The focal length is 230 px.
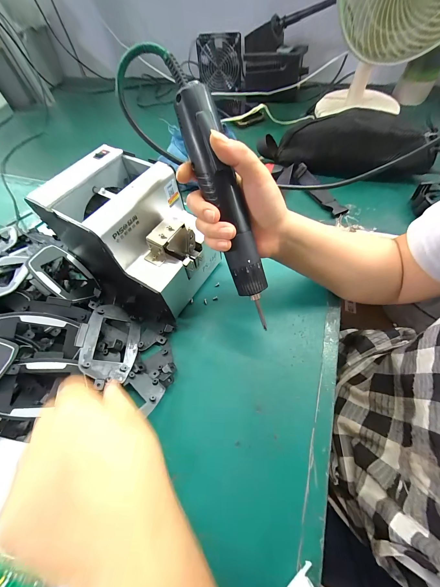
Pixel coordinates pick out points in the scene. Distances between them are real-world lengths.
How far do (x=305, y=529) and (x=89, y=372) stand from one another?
26.6 centimetres

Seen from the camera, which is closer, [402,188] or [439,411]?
[439,411]

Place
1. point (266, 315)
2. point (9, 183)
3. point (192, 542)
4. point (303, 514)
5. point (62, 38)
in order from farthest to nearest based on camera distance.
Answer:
point (62, 38)
point (9, 183)
point (266, 315)
point (303, 514)
point (192, 542)

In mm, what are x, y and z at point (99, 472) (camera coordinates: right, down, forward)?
(-72, 106, 137)

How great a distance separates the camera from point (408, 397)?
27.7 cm

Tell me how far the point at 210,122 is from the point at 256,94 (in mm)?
602

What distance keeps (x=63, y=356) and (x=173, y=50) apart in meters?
0.995

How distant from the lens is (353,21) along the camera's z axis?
405mm

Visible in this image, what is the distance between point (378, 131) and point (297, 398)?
47.3 centimetres

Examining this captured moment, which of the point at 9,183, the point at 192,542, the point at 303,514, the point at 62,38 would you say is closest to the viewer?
the point at 192,542

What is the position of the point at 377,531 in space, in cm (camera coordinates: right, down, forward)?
(17.2, 26.0, 25.2)

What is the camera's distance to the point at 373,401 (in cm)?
33.5

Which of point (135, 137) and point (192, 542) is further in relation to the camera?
point (135, 137)

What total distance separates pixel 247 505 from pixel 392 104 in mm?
889

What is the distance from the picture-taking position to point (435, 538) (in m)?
0.199

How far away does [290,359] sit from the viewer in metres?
0.289

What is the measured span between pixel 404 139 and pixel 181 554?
2.008ft

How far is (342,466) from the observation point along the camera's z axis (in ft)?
1.093

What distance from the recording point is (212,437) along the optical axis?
0.840 feet

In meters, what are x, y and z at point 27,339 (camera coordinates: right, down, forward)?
(-0.230, 0.055, 0.274)

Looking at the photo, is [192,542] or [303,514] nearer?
[192,542]

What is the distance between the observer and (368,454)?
0.312 metres

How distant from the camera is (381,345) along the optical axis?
1.397 ft
